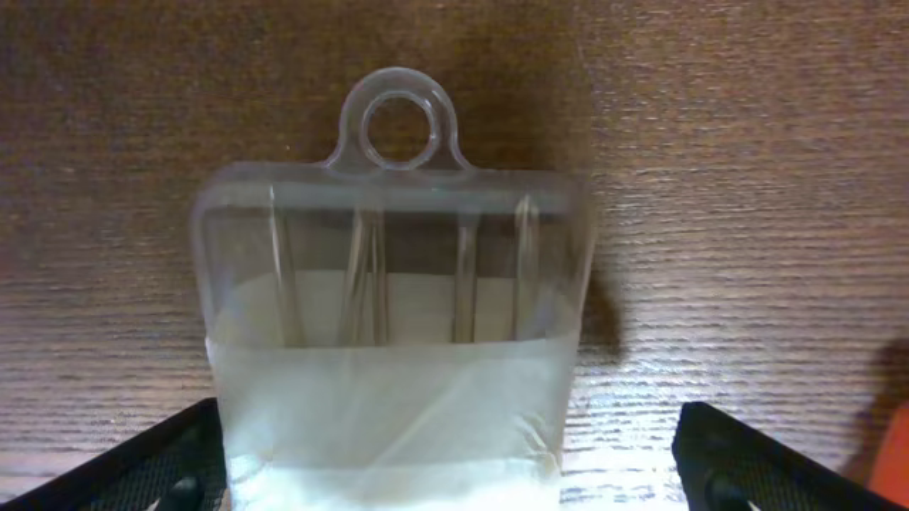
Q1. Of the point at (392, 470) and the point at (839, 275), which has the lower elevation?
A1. point at (839, 275)

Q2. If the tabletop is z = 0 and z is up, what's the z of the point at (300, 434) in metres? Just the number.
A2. 0.03

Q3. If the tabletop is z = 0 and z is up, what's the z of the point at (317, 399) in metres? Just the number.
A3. 0.03

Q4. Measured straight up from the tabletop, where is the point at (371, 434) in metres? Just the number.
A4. 0.03

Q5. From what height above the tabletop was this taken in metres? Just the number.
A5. 0.11

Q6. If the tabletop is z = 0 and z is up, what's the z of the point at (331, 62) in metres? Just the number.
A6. 0.00

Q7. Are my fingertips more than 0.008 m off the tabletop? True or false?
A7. true

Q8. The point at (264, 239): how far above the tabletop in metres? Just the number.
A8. 0.03

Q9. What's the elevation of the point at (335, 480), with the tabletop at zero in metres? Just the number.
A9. 0.03

